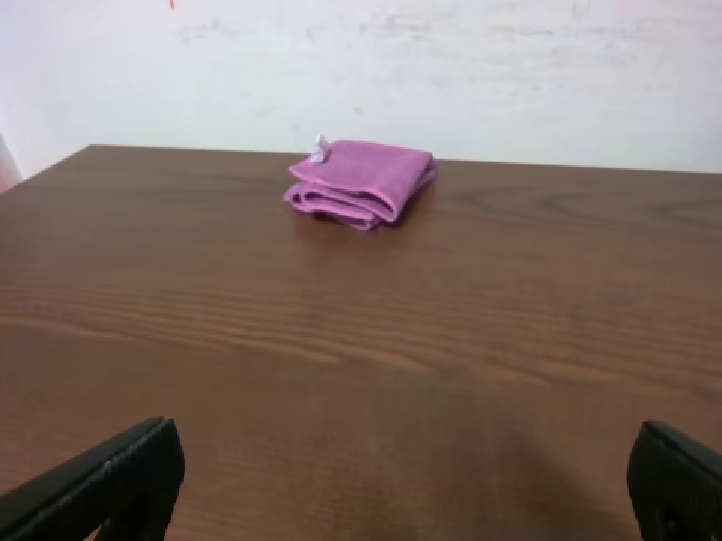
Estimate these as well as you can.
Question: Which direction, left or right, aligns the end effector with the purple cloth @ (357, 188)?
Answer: left

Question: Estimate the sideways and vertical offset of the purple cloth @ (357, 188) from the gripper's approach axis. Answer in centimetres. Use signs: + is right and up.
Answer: (-4.2, -5.8)

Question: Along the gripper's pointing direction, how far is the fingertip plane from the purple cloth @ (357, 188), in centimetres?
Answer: 36.8

